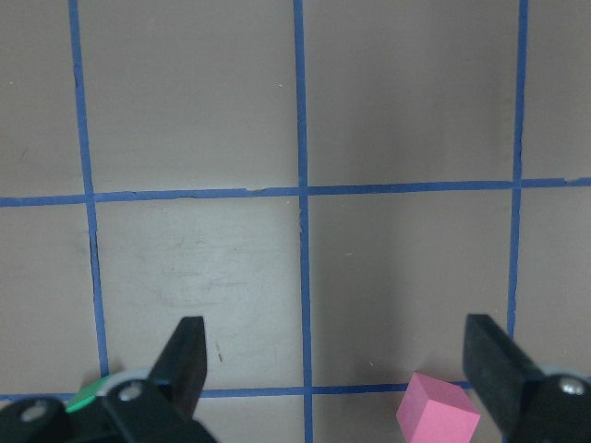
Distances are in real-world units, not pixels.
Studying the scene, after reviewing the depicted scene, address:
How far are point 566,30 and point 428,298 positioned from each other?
328mm

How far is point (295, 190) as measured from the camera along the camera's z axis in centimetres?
48.2

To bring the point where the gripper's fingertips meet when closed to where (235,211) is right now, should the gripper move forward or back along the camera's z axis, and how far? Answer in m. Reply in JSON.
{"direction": "forward", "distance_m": 0.325}

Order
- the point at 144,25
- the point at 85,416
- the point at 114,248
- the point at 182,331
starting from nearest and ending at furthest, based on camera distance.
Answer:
the point at 85,416 → the point at 182,331 → the point at 144,25 → the point at 114,248

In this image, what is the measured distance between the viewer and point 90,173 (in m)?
0.477

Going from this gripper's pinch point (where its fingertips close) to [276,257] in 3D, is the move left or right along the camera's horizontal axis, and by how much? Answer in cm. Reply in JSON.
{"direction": "left", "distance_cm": 4.2}

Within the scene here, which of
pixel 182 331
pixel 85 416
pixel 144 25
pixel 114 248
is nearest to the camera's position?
pixel 85 416

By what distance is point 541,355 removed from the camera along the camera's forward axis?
1.674ft

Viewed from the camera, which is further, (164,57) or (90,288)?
(90,288)

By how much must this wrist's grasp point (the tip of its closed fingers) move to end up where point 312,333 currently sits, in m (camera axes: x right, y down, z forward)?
(0.000, 0.094, 0.345)

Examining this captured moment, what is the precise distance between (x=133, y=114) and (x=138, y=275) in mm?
179

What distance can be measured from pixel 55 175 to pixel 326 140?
0.302m

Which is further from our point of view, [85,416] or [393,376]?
[393,376]

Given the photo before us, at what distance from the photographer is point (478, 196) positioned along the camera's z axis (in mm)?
484

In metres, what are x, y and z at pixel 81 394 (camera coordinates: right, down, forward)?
(-0.255, 0.201, 0.496)

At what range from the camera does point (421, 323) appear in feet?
1.652

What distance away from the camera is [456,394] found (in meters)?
0.486

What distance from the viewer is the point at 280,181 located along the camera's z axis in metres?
0.480

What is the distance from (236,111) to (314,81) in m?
0.090

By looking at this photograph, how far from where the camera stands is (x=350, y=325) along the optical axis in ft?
1.650

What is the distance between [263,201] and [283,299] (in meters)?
0.115

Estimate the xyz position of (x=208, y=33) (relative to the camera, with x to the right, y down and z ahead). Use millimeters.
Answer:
(-101, -198, 459)

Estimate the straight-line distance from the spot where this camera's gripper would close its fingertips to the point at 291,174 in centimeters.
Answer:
33.3

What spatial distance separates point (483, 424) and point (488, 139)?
340 millimetres

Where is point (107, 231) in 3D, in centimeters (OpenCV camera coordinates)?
(-22.0, 1.3, 48.6)

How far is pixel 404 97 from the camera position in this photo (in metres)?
0.469
